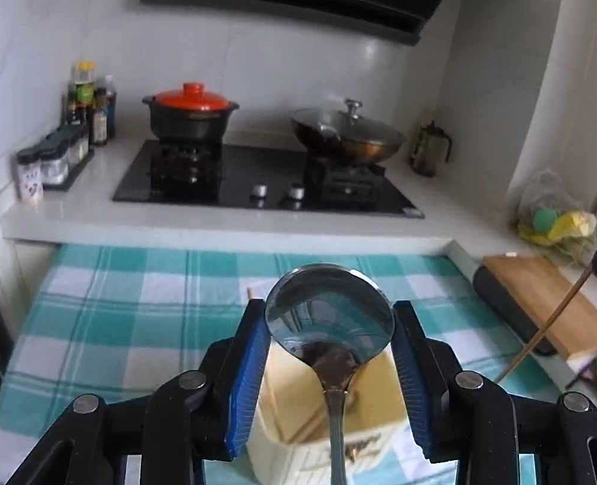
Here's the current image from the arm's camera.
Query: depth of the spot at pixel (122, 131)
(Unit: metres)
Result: 1.08 m
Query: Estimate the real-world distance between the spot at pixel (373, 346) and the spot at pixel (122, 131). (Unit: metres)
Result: 1.21 m
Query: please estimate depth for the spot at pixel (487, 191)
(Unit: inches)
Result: 39 in
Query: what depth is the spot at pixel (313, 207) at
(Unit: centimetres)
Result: 86 cm
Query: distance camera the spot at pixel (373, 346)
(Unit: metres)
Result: 0.12 m
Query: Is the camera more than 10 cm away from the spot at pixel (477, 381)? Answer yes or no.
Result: no
